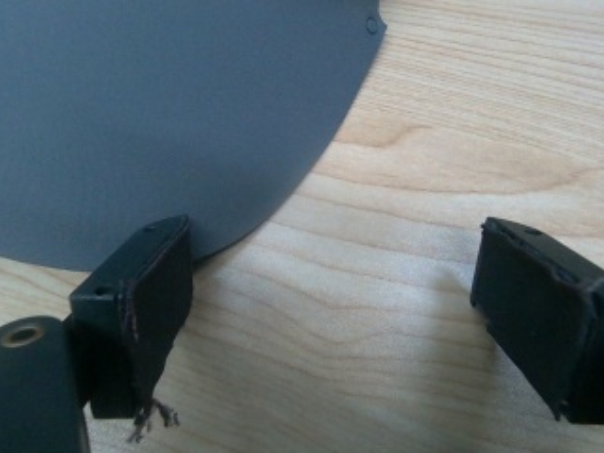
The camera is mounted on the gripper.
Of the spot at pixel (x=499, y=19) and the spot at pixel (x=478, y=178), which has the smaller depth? Closer: the spot at pixel (x=478, y=178)
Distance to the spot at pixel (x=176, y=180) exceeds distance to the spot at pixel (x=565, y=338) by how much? 4.2 cm, approximately.
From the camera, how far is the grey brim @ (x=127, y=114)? It's 10.4 cm away.
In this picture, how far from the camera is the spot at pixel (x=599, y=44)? Depth: 15.4 cm.
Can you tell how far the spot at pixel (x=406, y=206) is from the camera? The camera is 11.8 cm from the spot at pixel (x=406, y=206).
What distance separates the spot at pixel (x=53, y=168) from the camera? 9.9 cm.
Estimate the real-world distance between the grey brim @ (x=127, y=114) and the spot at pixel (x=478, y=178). Around 10.1 cm.
